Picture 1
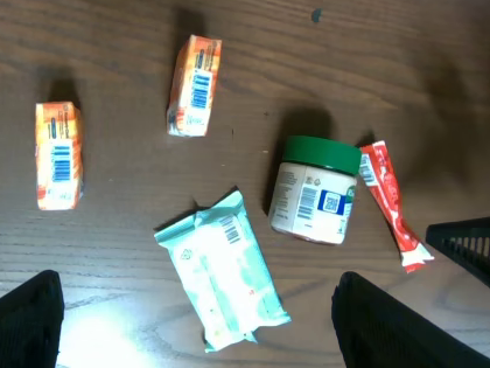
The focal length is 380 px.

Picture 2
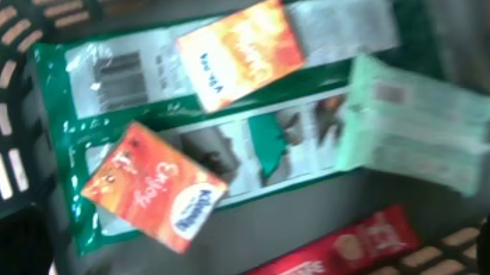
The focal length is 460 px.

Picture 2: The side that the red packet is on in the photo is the left.
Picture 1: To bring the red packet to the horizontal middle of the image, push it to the left.
